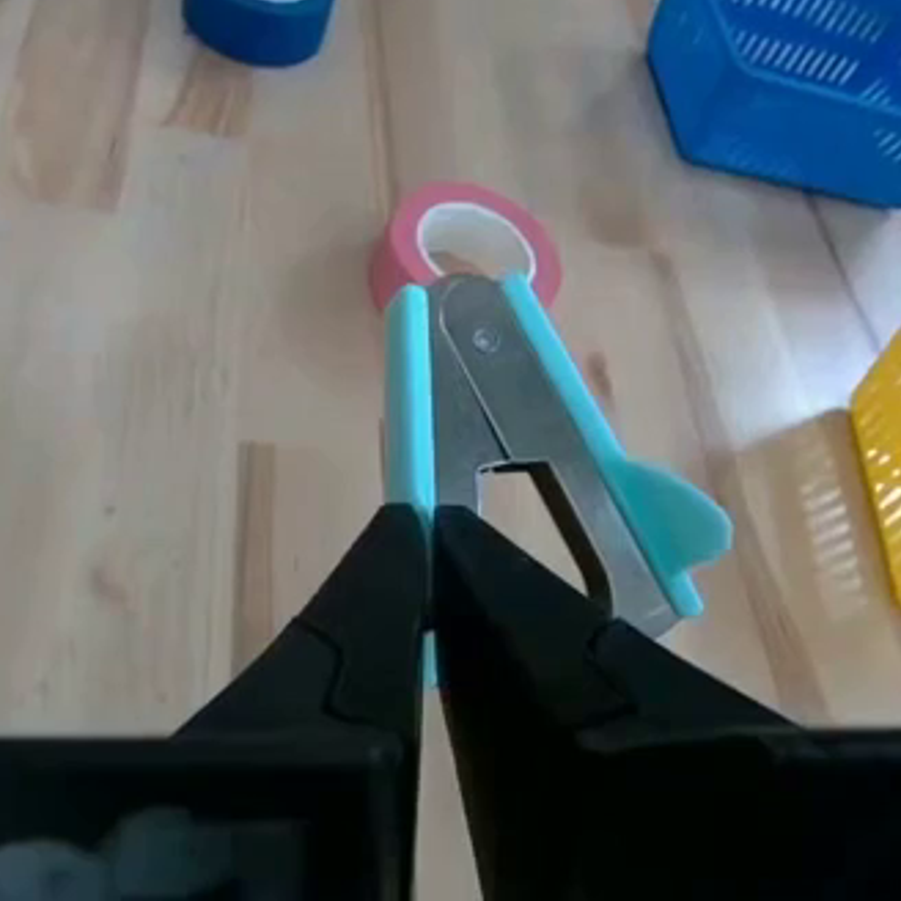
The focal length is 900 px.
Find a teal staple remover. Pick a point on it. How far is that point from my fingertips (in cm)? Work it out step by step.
Where the fingertips would meet: pixel (442, 554), depth: about 10.9 cm
Teal staple remover: pixel (493, 410), depth: about 12.5 cm
Ahead = object depth - fingertip depth = 12.5 - 10.9 = 1.6 cm
Right of the fingertips: about 0.9 cm
Down from the fingertips: about -1.7 cm
Straight-line distance = sqrt(ahead^2 + right^2 + down^2) = sqrt(1.6^2 + 0.9^2 + (-1.7)^2) = 2.5 cm
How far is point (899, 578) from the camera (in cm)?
29.9
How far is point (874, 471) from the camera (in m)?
0.32
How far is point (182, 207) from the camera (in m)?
0.31
